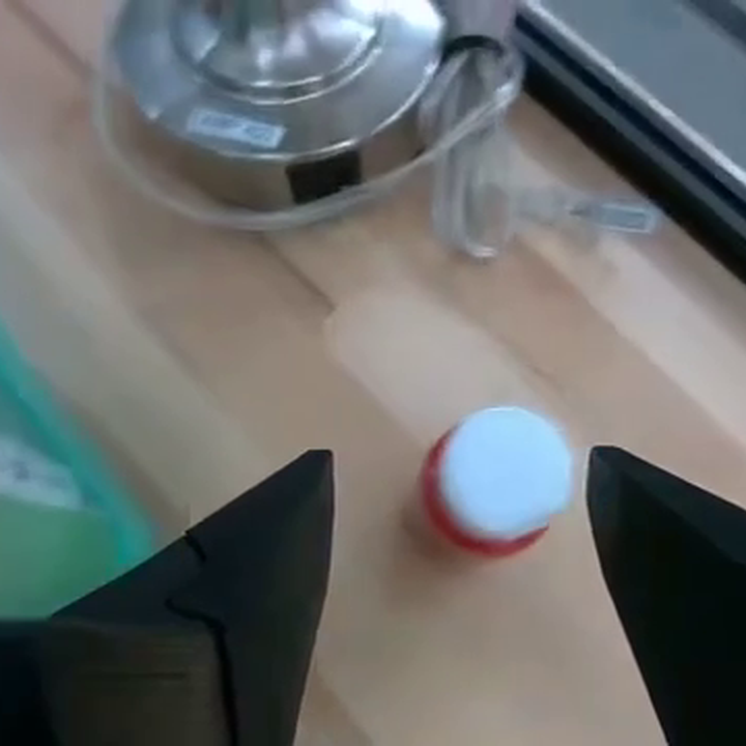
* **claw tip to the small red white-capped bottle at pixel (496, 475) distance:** 30 mm.
